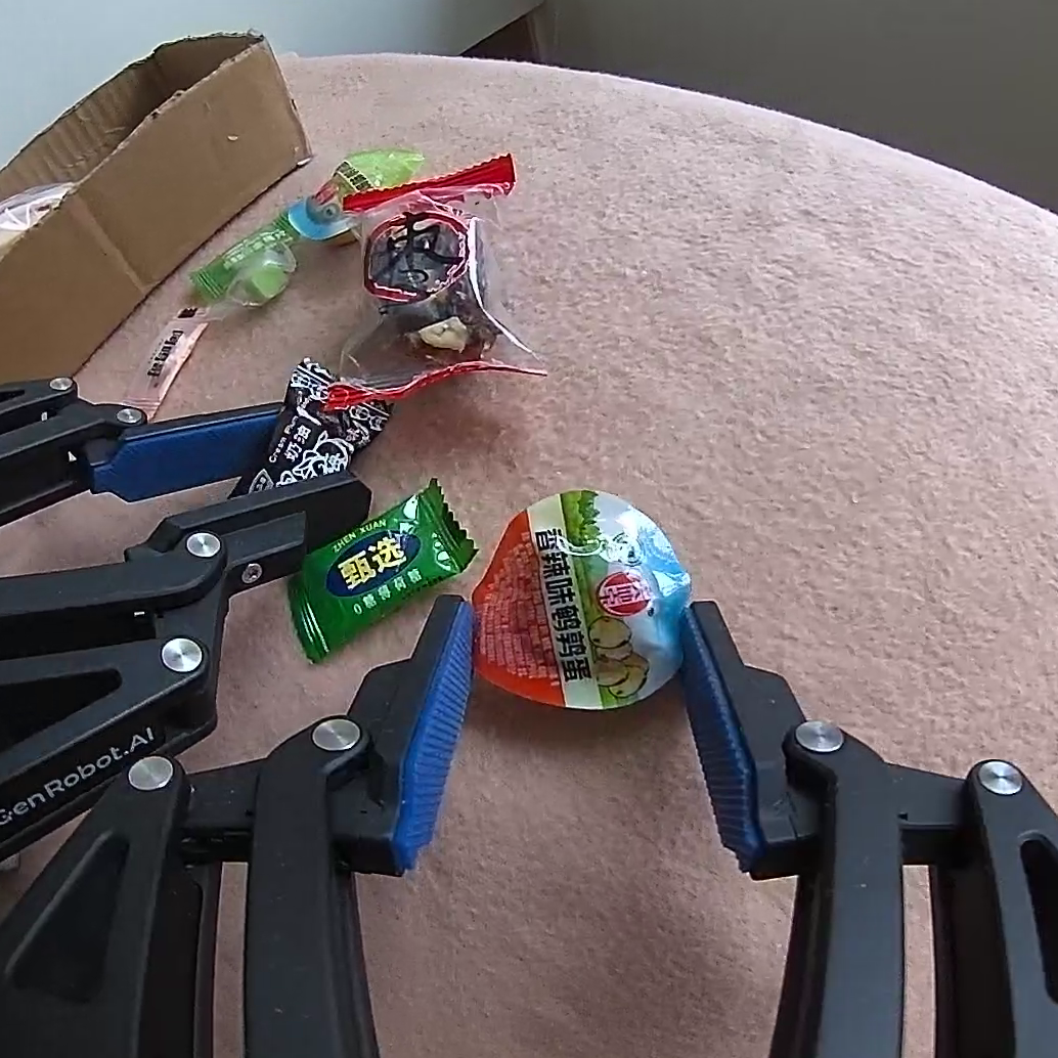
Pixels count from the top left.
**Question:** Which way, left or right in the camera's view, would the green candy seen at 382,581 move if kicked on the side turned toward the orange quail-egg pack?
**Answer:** left

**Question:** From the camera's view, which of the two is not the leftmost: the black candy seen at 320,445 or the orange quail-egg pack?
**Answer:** the orange quail-egg pack

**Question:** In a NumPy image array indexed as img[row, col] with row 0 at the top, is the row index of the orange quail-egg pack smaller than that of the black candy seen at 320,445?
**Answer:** no

